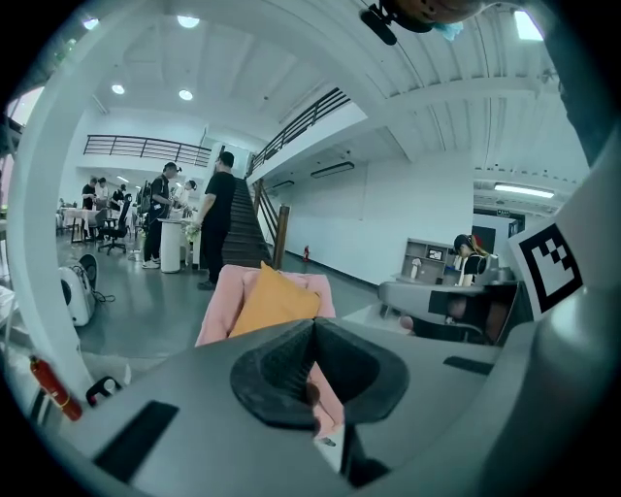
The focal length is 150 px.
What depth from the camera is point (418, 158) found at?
202.2 cm

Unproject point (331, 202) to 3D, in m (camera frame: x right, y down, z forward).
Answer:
(0.498, -1.118, 3.571)

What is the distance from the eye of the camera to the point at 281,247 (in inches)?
111.64

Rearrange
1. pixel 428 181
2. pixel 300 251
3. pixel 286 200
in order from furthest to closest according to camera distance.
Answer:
pixel 286 200
pixel 300 251
pixel 428 181

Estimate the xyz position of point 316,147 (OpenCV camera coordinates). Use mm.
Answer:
(93, -1743, 2268)

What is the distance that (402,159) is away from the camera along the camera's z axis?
7.382 ft

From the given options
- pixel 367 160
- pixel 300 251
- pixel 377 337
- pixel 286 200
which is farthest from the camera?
pixel 286 200

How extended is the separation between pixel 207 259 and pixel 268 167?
3.203 m

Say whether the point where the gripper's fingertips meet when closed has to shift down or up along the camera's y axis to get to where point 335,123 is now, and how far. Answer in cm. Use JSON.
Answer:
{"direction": "up", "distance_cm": 188.9}

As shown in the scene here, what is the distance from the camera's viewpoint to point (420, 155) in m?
1.991

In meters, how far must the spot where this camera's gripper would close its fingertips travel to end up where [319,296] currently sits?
0.724

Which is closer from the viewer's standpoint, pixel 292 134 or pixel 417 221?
pixel 417 221

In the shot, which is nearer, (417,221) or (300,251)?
(417,221)

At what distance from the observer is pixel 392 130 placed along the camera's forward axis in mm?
1500

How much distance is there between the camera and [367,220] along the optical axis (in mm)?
2819

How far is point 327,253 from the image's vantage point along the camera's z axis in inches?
141.75

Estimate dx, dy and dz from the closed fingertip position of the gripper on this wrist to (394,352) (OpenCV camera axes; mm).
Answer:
(33, -1, -52)

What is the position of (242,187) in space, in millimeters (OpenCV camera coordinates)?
(-2438, -2080, 4675)

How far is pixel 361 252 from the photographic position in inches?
113.88

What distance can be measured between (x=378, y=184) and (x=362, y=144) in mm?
843

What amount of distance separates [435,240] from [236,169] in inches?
268.30

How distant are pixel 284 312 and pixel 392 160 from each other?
10.304 feet

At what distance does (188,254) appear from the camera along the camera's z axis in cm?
207.0

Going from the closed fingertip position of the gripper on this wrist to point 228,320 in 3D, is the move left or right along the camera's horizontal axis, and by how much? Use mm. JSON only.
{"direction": "left", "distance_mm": 405}

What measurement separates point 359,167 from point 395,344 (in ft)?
11.743

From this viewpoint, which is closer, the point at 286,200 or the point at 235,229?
the point at 235,229

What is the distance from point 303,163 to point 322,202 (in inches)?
44.37
